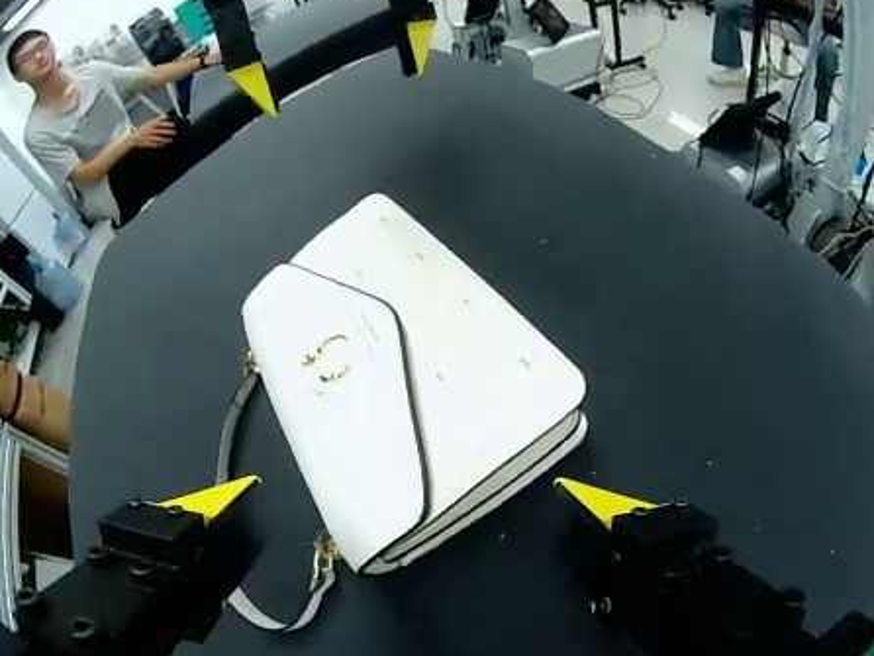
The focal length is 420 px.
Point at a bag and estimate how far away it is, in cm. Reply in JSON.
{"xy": [428, 376], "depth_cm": 18.5}
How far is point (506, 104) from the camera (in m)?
0.38
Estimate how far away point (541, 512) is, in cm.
18.9
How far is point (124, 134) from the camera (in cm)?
113.1
